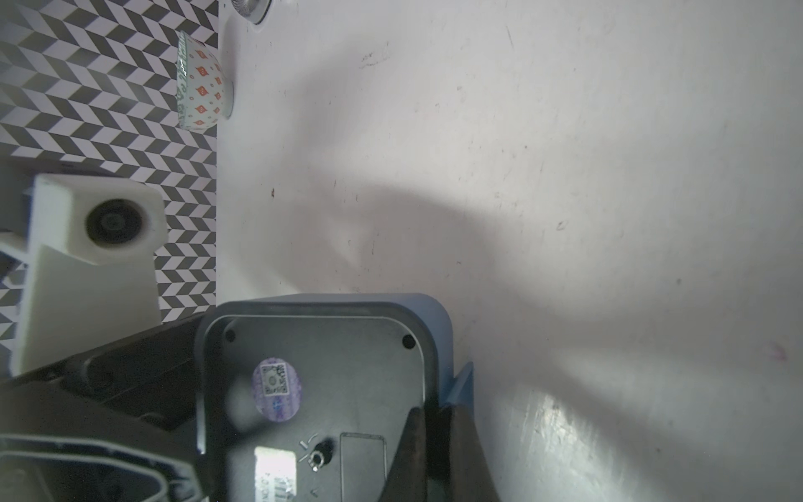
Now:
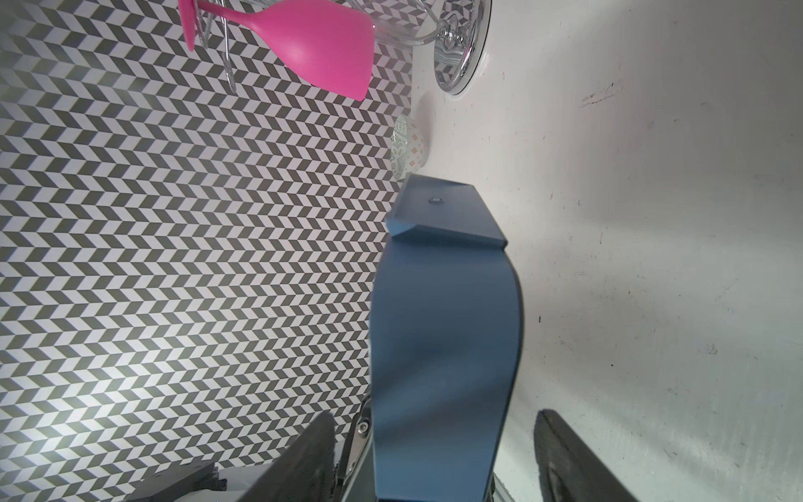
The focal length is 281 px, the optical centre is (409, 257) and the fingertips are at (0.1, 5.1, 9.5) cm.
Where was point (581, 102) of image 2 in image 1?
[362, 61]
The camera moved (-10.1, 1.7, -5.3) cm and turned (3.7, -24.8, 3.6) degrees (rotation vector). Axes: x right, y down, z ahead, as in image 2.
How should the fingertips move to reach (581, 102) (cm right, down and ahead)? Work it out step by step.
Same point in image 1: (362, 61)
Lens distortion: small
Corrected for the turn = (362, 61) rotated by (-3.7, 24.8, -3.6) degrees = (474, 84)
Parallax in x = 474 - 581 = -107 px
Pixels from centre = 474 - 409 = 65 px
Depth = (focal length * move right - pixels from centre * move ahead) / parallax = (281 * (-10.1) - 65 * (-5.3)) / (-107) = (-2838.1 - (-344.5)) / (-107) = -2493.6 / (-107) = 23.3 cm
Right of the camera: about 14.3 cm
Down from the camera: about -12.0 cm
Offset = (right, down, depth) - fingertips = (14.3, -12.0, 23.3) - (0.1, 5.1, 9.5) = (14.2, -17.1, 13.8) cm
Between the fingers? no
